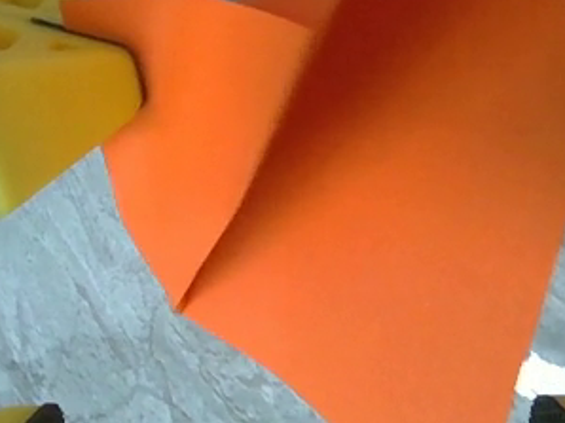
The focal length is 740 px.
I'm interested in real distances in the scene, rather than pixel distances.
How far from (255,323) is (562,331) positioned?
0.082 meters

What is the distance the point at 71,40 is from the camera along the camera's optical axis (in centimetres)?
15.0

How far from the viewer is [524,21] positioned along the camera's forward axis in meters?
0.120

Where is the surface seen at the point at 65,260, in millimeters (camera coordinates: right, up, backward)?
(-83, -19, -287)

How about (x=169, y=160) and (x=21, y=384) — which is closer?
(x=169, y=160)

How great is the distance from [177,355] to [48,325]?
0.342ft

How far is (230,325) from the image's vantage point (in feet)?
0.637

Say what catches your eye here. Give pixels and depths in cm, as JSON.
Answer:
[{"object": "sheet", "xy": [438, 135], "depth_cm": 13.6}]

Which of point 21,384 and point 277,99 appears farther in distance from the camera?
point 21,384

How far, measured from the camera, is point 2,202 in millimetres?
149

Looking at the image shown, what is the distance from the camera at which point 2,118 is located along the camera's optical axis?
5.54 inches

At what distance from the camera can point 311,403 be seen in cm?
17.6

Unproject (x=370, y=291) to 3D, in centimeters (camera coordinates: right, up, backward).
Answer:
(1.8, -1.6, -15.4)

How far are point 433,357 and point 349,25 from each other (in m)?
0.067

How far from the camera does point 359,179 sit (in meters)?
0.153

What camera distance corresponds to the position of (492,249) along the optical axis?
132mm

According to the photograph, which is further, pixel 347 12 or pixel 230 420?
pixel 230 420

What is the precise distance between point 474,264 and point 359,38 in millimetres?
50
